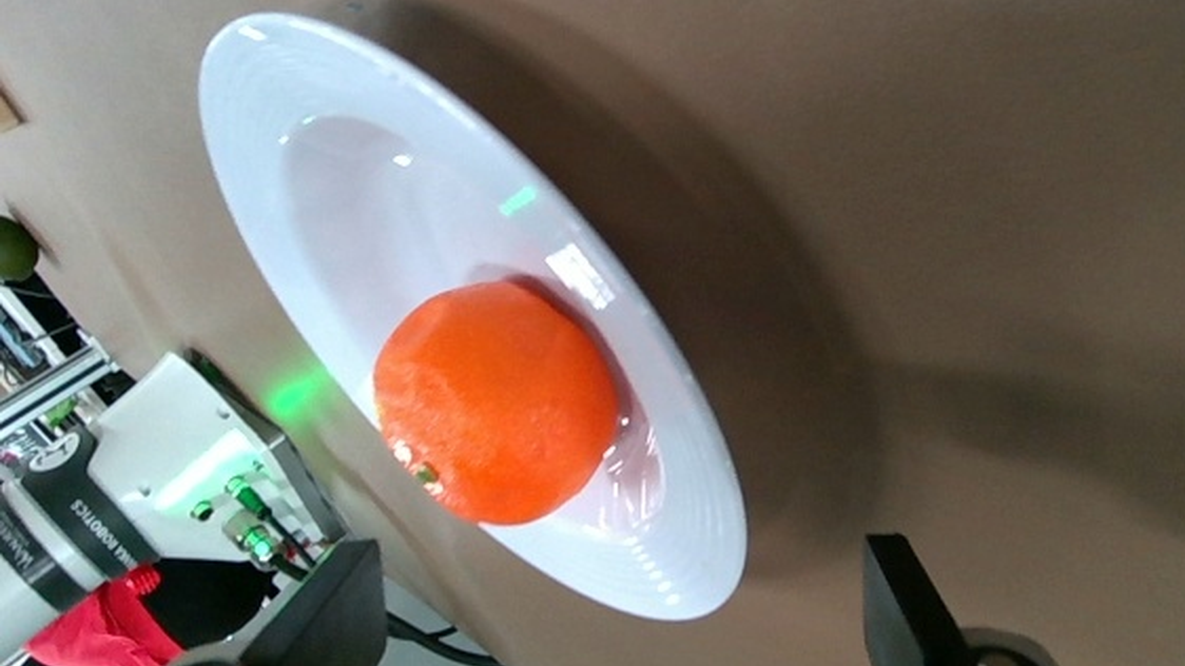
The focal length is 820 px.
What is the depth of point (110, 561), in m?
0.629
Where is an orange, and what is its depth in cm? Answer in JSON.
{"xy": [494, 386], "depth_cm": 21.9}
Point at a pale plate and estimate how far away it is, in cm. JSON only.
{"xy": [376, 197], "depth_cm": 26.2}
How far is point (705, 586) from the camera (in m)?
0.231
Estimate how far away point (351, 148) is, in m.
0.242
